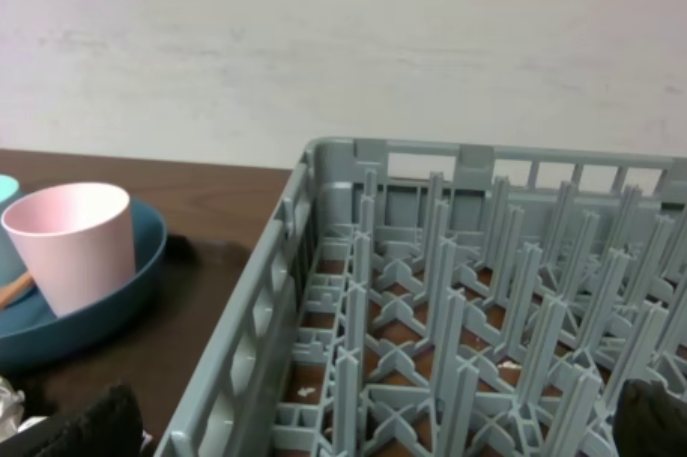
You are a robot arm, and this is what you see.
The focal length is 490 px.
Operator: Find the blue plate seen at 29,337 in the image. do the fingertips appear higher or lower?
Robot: The fingertips are lower in the image.
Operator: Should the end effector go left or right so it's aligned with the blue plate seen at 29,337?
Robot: Confirmed: left.
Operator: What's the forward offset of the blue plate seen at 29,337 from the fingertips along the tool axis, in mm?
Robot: Roughly 161 mm ahead of the tips.
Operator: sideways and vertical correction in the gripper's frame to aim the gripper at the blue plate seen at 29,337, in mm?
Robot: It's 198 mm left and 96 mm down in the gripper's frame.
